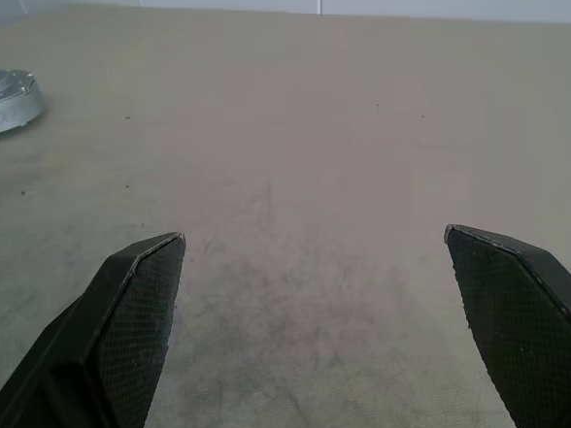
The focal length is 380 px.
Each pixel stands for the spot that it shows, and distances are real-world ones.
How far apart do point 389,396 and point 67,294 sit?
16.5 centimetres

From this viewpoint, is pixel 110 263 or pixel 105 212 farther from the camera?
pixel 105 212

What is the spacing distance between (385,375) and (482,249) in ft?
0.30

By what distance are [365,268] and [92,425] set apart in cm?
15.6

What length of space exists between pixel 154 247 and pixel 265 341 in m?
0.10

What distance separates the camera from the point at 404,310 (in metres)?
0.18

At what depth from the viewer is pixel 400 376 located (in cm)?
15.4

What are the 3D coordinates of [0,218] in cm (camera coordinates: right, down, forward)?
(-19.3, 0.3, 25.6)

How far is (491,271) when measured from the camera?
8.1cm

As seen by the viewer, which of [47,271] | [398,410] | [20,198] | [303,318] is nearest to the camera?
[398,410]

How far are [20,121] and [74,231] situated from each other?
179 millimetres

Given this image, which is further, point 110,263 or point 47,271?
point 47,271

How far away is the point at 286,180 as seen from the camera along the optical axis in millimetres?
262

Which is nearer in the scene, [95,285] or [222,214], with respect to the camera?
[95,285]

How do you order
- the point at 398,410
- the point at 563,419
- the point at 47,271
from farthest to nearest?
the point at 47,271 > the point at 398,410 > the point at 563,419

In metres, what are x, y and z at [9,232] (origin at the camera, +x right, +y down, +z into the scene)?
(-0.179, 0.012, 0.244)

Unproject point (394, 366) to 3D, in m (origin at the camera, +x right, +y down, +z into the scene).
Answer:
(0.045, 0.063, 0.157)

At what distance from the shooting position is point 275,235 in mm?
223

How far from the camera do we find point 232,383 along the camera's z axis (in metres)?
0.16

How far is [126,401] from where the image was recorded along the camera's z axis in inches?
2.61

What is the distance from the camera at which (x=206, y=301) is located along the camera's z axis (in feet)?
0.63

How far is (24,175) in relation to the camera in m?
0.30

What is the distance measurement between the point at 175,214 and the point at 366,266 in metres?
0.12
